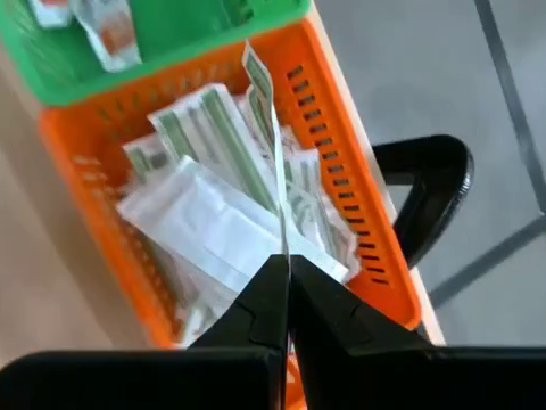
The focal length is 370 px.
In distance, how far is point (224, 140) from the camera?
0.152m

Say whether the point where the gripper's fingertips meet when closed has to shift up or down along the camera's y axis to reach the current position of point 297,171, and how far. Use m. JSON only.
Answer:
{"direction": "up", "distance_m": 0.033}

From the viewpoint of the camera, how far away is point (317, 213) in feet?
0.551

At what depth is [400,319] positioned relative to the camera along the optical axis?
0.180 m

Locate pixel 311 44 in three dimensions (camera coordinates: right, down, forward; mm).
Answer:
(16, -67, 156)

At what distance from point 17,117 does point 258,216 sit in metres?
0.122

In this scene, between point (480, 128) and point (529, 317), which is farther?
point (529, 317)

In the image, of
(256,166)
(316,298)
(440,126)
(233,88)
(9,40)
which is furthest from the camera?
(440,126)

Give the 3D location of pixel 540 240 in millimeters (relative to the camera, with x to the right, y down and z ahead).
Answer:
(1094, 147, 1546)

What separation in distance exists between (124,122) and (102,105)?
2.4 centimetres

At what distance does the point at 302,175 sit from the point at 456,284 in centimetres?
142.0

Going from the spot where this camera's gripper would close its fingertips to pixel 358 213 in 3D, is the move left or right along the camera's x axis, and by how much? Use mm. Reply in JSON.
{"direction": "right", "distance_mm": 36}

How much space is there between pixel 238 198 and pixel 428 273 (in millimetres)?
1335

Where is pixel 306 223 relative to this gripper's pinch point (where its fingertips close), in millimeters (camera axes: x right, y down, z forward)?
(9, -10, 55)

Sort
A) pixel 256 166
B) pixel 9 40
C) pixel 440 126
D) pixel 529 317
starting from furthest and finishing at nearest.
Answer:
1. pixel 529 317
2. pixel 440 126
3. pixel 256 166
4. pixel 9 40

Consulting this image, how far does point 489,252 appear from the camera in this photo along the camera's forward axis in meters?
1.439

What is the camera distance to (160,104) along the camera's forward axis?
0.158 metres

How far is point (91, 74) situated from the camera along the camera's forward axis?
0.543 ft

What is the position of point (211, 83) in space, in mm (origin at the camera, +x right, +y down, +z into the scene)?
(-28, -55, 164)

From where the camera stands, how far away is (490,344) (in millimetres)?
1455

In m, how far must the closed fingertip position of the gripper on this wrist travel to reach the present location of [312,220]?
0.057

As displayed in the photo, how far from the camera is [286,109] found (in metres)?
0.183

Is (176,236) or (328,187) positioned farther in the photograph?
(328,187)

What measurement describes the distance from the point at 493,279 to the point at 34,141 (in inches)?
64.31

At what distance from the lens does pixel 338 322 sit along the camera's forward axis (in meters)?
0.066

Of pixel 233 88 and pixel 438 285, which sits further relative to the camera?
pixel 438 285
